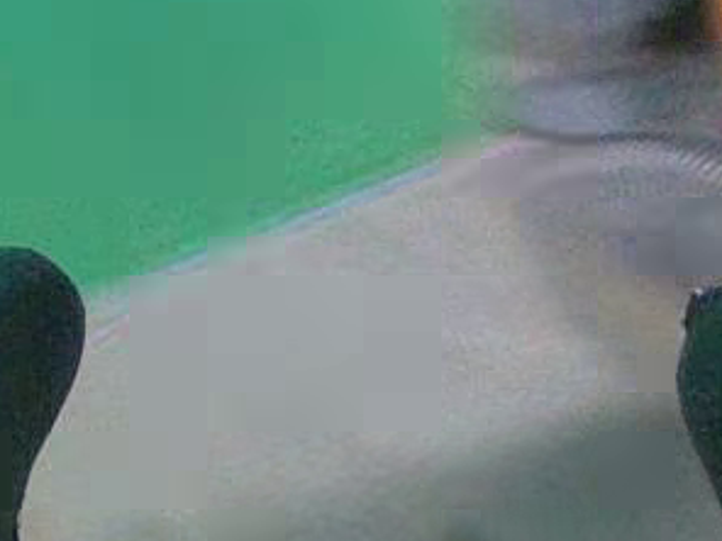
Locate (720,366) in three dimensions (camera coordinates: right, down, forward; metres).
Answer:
(0.034, 0.009, 0.097)

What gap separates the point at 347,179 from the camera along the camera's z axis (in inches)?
17.22

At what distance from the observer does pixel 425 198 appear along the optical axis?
0.454 metres

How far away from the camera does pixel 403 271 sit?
410 mm

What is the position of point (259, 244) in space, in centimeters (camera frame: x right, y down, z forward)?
(-4.6, -1.2, 44.4)

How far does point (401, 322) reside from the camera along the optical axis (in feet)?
1.245

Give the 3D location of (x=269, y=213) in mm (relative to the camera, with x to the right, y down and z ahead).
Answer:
(-40, -25, 424)

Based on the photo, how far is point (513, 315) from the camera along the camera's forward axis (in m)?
0.372

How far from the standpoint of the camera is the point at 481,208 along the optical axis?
441 millimetres

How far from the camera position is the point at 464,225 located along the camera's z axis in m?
0.432

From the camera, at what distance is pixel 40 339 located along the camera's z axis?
0.296ft

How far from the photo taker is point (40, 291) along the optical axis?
0.091m
